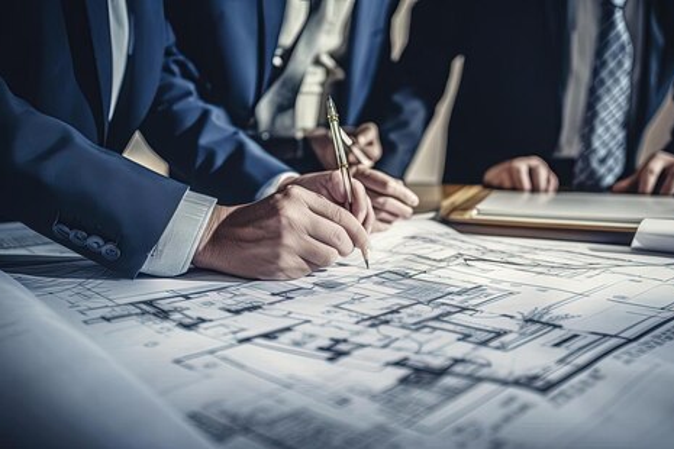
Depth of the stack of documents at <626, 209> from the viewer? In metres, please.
Around 0.949 metres.
